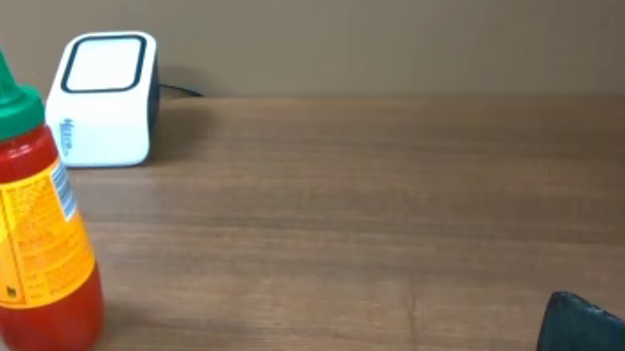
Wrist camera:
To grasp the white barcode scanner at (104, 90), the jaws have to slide left.
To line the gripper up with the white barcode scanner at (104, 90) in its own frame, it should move 14.0 cm to the left and 13.0 cm down.
